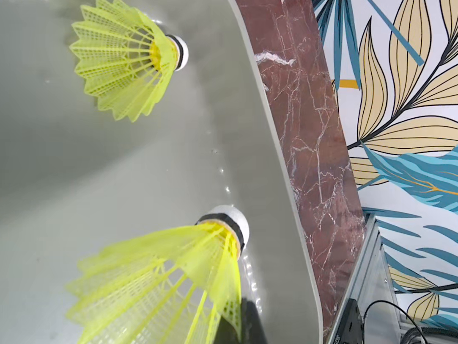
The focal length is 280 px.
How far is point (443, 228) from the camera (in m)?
0.570
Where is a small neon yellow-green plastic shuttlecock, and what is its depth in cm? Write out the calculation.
Position in the image: (130, 58)
Edge pixels: (91, 95), (146, 16)
Span in the image = √((146 − 91)² + (95 − 16)²) = 96 px
Physical span ≈ 5.9 cm
Distance from the camera = focal length × physical span / span in the image = 280 × 5.9 / 96 = 17.2 cm
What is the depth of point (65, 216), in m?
0.166
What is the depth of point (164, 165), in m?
0.222
